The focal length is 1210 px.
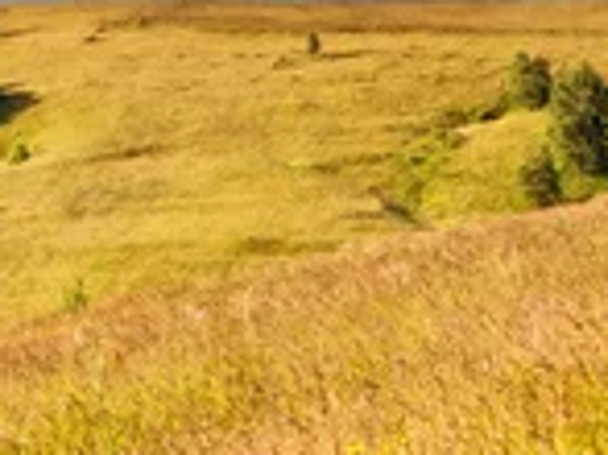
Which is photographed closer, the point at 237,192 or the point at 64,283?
the point at 64,283

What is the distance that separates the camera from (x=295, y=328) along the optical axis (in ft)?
33.0

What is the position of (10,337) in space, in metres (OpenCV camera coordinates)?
(-3.62, 1.37, 16.51)

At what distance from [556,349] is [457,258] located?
710cm

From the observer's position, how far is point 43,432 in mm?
8636

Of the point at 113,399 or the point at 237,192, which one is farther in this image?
the point at 237,192

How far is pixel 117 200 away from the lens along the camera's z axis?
80058mm

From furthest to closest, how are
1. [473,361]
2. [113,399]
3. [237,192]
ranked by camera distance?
[237,192], [113,399], [473,361]

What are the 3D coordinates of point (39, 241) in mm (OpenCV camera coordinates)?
(-14703, 730, 73767)

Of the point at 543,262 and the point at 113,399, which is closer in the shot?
the point at 113,399

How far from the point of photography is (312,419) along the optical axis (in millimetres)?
6269

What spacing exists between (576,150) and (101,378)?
66.9 m

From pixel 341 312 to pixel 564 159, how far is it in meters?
65.6

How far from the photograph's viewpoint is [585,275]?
9536 mm

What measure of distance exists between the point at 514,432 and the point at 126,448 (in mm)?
3815

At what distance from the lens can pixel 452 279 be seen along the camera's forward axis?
36.1 ft

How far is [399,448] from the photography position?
15.5 ft

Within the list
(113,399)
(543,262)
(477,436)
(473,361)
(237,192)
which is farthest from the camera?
(237,192)

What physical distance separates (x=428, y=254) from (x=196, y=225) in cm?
5997

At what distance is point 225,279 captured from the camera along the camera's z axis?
61.8ft

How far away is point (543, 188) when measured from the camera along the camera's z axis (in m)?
72.8

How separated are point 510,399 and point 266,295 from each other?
27.2 ft

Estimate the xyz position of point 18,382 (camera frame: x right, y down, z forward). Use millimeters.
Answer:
(-2250, 1252, 10581)
